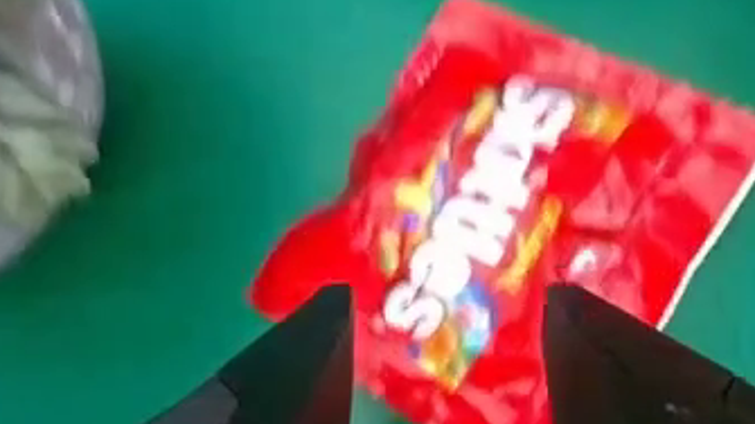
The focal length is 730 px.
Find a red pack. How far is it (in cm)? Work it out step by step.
Location: (553, 168)
Opposite edges: (401, 411), (603, 56)
Span in the image = √((603 − 401)² + (411 − 56)²) = 408 px
True span ≈ 8.1 cm
Distance from the camera = focal length × true span ÷ span in the image = 730 × 8.1 ÷ 408 = 14.5 cm
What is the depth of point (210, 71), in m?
0.175
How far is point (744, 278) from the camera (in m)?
0.133
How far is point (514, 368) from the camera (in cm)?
12.7
